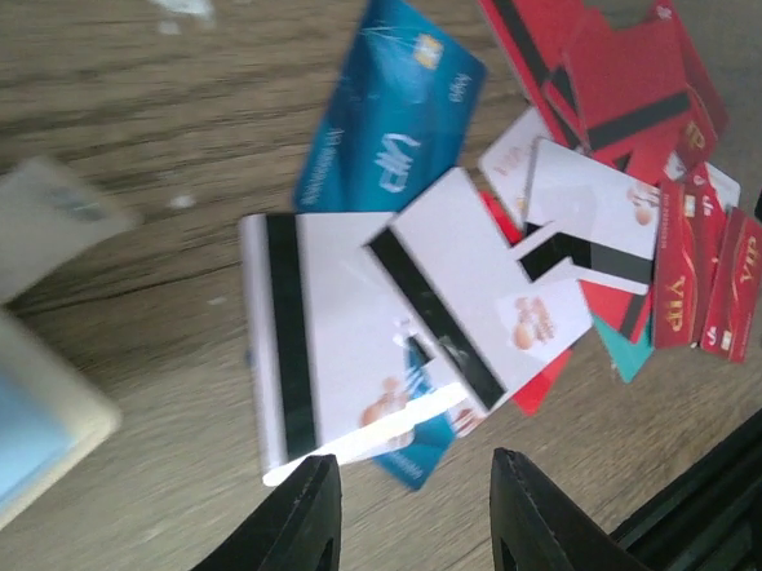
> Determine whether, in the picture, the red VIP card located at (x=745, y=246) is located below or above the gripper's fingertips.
Above.
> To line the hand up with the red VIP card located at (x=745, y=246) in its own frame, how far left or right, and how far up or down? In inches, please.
Right by 8.0 inches and down by 1.1 inches.
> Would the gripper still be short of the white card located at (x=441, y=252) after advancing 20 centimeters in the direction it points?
Nope.
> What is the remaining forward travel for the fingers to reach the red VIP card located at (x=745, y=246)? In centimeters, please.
22.0 centimeters.
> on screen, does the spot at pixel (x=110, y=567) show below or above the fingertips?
Below.
